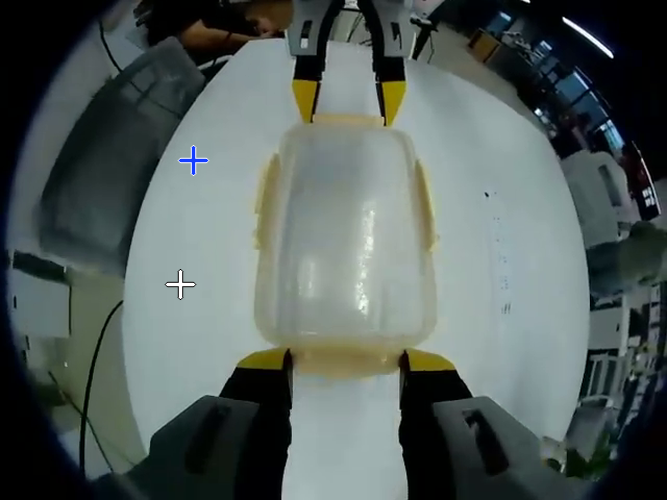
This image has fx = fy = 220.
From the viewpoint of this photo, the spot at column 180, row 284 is 22.2 cm away.
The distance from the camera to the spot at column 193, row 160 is 26.2 cm.
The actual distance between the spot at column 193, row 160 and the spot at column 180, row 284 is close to 18.9 cm.
